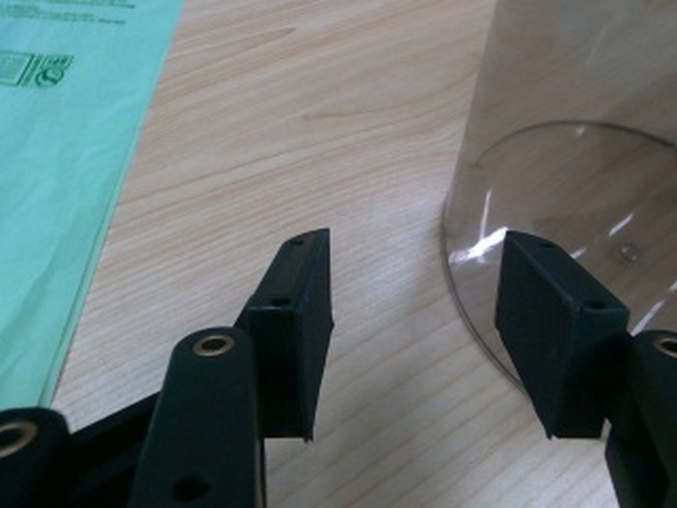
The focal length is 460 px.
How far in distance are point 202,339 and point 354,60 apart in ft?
0.604

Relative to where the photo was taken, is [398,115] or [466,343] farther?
[398,115]

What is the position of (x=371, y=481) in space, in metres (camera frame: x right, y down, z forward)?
(0.009, 0.065, 0.130)

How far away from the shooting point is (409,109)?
20.4 cm

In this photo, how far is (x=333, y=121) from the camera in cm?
19.9

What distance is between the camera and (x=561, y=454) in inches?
5.24

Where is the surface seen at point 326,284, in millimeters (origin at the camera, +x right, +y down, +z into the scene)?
(-2, 7, 100)

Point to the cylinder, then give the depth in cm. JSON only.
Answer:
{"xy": [644, 128], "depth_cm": 20.4}

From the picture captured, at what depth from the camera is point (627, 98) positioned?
0.213m

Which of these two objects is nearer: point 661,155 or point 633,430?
point 633,430

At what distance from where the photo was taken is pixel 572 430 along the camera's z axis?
75mm

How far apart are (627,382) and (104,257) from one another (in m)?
0.159

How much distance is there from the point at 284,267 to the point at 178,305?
0.080m

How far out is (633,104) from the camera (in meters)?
0.211

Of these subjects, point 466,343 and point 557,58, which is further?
point 557,58

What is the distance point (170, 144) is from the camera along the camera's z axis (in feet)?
0.625

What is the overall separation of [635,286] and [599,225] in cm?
2.7

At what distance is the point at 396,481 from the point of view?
130 mm
